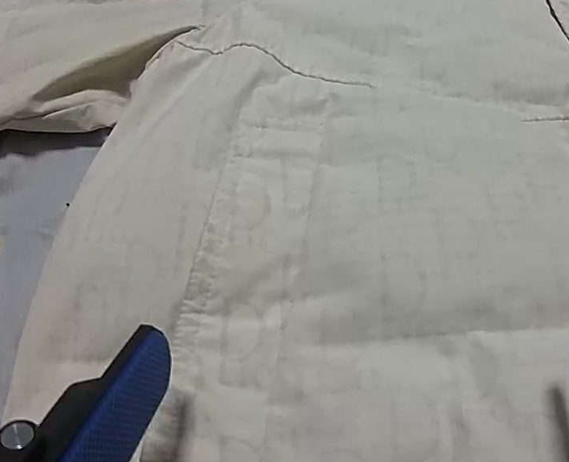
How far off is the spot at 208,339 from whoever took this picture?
15.3 centimeters

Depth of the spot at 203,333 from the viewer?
15.4 centimeters

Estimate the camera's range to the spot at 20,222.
22.9 centimeters

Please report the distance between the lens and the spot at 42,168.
25.0 centimeters

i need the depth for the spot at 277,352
14.7 centimeters

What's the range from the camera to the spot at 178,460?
13.2 centimeters

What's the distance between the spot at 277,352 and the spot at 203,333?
2.5 centimeters

